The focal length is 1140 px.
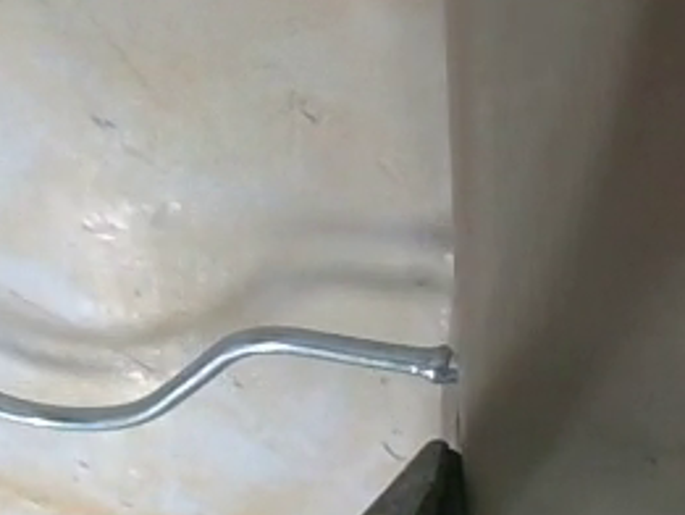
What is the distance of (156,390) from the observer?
15.9 centimetres

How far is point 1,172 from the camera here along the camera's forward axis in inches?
5.47

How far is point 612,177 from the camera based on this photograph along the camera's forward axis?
99mm

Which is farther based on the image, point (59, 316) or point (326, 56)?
point (59, 316)

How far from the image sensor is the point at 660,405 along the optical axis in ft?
0.374

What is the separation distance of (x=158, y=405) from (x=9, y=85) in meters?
0.050

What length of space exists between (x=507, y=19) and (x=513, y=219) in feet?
0.066

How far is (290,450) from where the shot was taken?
16.1 centimetres

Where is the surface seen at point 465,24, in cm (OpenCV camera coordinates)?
(1.0, -1.9, 9.5)

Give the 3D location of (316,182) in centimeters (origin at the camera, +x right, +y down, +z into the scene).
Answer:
(-0.2, -0.8, 12.7)

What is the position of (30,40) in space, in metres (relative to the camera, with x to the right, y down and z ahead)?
(-0.030, -0.021, 0.125)

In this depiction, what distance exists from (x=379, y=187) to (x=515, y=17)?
0.119 feet

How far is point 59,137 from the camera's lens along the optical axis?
133 mm

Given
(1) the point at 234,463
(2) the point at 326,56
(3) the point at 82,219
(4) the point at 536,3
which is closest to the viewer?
(4) the point at 536,3

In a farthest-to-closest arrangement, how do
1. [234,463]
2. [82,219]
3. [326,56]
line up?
1. [234,463]
2. [82,219]
3. [326,56]

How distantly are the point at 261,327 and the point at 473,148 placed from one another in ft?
0.169

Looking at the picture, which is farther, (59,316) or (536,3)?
(59,316)

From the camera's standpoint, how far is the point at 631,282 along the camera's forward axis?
0.105m

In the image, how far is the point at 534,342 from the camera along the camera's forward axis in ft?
0.372

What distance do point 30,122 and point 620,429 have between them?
2.80 inches

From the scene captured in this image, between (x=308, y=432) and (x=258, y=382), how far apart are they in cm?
1.0

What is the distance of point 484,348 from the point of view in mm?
116

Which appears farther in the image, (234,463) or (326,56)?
(234,463)
